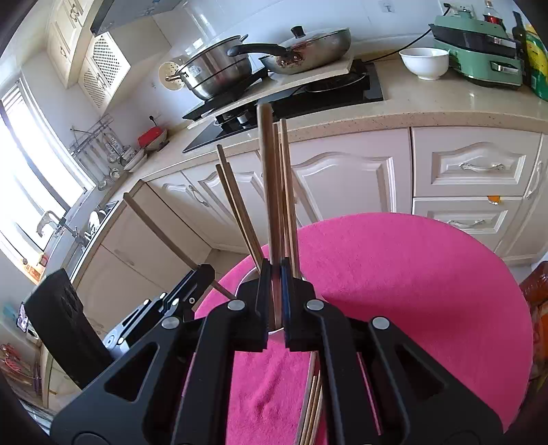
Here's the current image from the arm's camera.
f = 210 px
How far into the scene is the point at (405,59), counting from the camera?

Around 0.372 meters.

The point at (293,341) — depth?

Around 0.065 meters.

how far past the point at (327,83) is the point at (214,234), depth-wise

Around 0.678 meters.

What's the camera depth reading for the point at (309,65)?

Around 0.487 meters.

